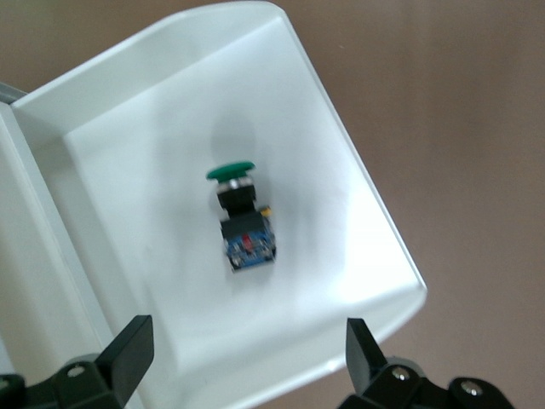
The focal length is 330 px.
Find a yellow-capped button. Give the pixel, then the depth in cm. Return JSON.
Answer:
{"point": null, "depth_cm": null}
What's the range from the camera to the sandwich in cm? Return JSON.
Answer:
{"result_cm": null}
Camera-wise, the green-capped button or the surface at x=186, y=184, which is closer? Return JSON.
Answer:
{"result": "green-capped button"}
